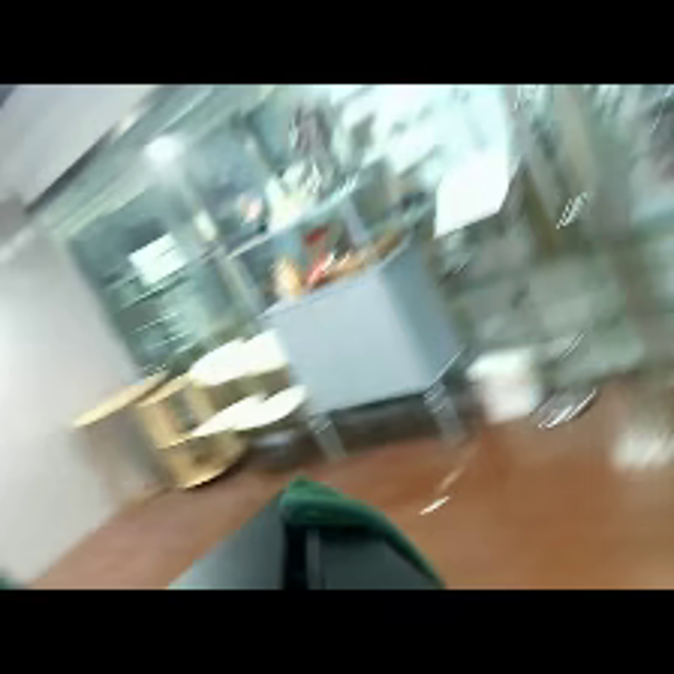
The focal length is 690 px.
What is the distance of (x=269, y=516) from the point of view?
17.0 centimetres

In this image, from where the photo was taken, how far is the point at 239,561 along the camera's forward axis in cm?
14.2
